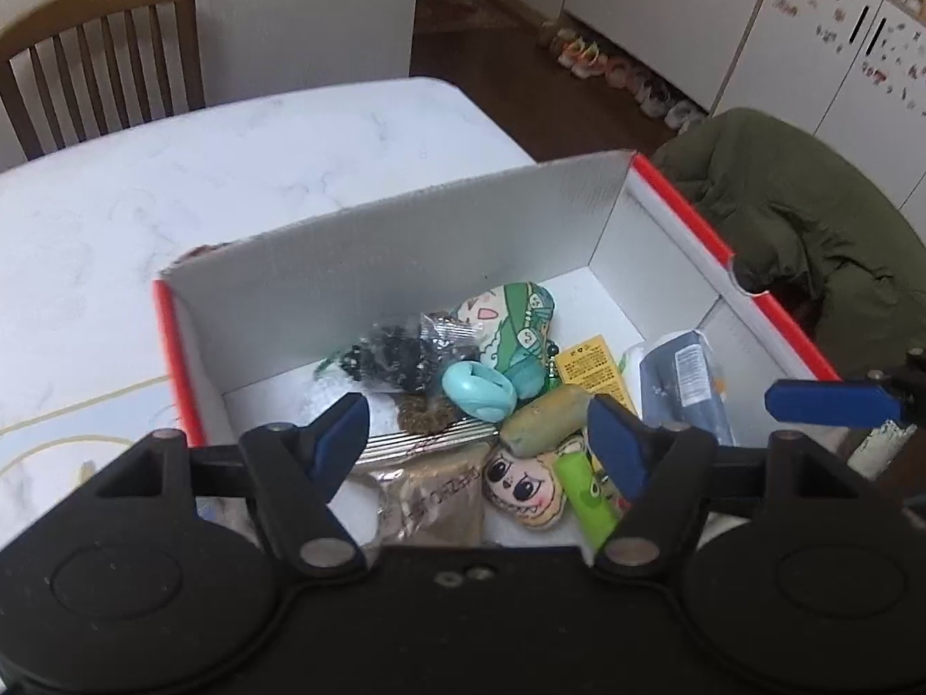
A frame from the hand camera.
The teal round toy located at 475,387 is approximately 1.6 inches in width.
